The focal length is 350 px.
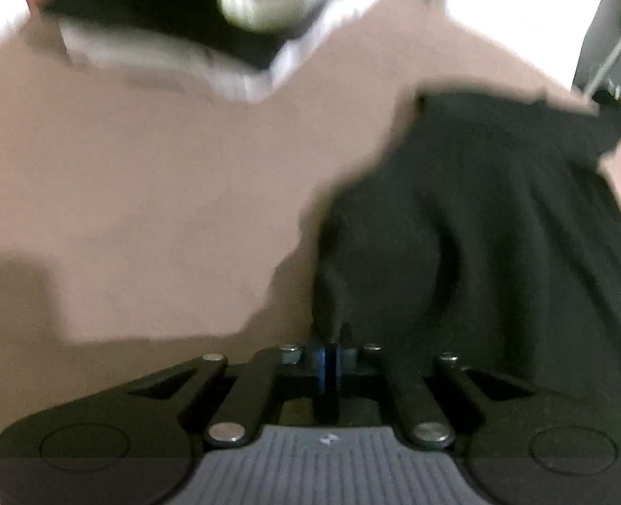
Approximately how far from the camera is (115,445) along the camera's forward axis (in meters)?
0.05

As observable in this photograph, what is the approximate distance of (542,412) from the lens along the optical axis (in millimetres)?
59

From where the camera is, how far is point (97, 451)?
0.167 ft

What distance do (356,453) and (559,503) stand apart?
1.54 inches

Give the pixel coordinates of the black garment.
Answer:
(510, 241)

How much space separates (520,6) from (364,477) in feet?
3.33

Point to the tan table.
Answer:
[136, 194]

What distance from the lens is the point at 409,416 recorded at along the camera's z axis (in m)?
0.07

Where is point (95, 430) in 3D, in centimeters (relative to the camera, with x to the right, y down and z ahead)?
(-4.6, 3.7, 5.6)

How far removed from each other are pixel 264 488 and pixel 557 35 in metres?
1.06

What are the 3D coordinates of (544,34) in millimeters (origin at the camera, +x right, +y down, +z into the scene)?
(600, -581, 627)

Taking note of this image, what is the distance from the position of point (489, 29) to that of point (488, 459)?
976 millimetres

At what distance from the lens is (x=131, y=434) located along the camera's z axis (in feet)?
0.19

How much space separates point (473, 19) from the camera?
0.67m

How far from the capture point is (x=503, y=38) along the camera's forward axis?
2.236 feet

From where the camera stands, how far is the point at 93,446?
0.171 feet
